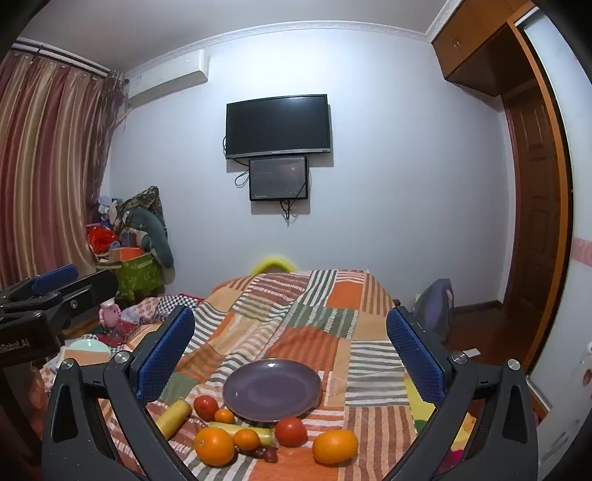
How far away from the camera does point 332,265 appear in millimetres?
1579

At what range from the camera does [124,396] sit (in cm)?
4.6

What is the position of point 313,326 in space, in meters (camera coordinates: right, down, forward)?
(0.067, 0.227, 0.615)

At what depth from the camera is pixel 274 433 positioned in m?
0.260

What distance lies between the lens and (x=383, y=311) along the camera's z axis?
0.687 metres

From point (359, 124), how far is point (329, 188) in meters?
0.520

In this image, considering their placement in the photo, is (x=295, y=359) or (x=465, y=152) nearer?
(x=295, y=359)

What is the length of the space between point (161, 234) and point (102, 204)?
0.745 meters

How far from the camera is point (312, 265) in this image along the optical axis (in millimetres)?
1596

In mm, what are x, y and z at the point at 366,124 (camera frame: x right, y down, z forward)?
(534, -839, 1372)

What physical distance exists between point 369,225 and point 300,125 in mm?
819

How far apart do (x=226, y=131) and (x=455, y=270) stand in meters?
2.028

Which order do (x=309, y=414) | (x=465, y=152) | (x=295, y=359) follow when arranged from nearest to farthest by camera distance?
(x=309, y=414) → (x=295, y=359) → (x=465, y=152)

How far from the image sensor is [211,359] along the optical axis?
490 millimetres

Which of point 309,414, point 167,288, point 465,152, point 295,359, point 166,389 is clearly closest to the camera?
point 309,414

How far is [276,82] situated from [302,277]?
1420 mm

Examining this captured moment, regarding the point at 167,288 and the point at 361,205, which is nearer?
the point at 361,205

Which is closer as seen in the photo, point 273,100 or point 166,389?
point 166,389

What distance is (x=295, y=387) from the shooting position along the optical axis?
15.45 inches

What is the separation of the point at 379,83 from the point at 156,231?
6.665ft

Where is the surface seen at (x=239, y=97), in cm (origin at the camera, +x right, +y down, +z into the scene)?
(-37.3, -111.0, 143.0)

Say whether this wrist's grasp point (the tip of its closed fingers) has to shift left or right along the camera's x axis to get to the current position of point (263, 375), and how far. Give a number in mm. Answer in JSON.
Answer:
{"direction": "left", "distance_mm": 56}

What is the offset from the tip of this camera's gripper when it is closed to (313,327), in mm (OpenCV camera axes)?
(65, 192, 479)

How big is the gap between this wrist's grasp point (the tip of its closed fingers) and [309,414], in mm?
321

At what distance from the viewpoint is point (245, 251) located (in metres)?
1.632

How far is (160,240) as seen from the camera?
5.174 ft

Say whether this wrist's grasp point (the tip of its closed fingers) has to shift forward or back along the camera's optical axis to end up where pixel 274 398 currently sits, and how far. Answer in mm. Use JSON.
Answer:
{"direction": "forward", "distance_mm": 236}
